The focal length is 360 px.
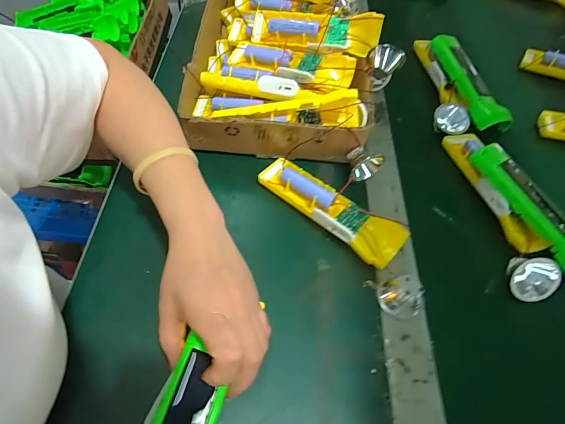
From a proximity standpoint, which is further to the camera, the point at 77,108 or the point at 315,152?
the point at 315,152

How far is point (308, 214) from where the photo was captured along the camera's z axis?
389mm

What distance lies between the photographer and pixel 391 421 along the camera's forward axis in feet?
1.009

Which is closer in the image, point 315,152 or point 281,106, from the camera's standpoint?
point 281,106

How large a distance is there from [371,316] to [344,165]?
18.5 centimetres

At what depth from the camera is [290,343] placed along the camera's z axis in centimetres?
33.2

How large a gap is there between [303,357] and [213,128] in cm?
25.2

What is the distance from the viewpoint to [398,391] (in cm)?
32.1

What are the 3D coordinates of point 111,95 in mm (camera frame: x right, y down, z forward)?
(-159, -108, 314)

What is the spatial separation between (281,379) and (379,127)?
34.3 cm

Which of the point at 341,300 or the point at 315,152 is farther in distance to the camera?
the point at 315,152

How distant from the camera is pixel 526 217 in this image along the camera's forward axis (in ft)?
1.354

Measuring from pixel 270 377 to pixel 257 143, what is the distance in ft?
0.819

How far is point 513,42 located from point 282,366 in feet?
2.645

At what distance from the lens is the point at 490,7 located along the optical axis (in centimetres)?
78.8

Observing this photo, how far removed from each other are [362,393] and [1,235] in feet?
0.982

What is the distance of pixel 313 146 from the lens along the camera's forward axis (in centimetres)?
42.9

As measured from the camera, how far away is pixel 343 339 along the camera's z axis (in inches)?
13.37

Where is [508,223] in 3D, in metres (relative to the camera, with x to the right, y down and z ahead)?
(0.238, 0.012, 0.422)

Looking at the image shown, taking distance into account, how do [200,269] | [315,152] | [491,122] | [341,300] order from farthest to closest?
1. [491,122]
2. [315,152]
3. [341,300]
4. [200,269]

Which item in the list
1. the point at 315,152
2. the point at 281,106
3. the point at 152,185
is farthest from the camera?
the point at 315,152

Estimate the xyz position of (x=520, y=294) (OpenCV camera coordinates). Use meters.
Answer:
(0.230, 0.081, 0.391)

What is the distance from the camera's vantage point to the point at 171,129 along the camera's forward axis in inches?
13.21
